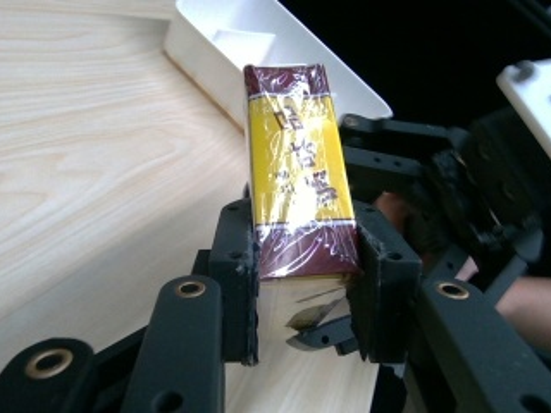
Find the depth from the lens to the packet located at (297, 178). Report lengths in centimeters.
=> approximately 9.5 cm
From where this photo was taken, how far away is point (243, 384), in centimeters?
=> approximately 20.6 cm
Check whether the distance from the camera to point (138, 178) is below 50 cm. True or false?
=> true
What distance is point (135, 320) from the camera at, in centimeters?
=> approximately 19.3 cm
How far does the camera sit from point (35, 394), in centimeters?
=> approximately 4.8 cm
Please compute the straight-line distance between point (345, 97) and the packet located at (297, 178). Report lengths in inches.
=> approximately 15.3 in
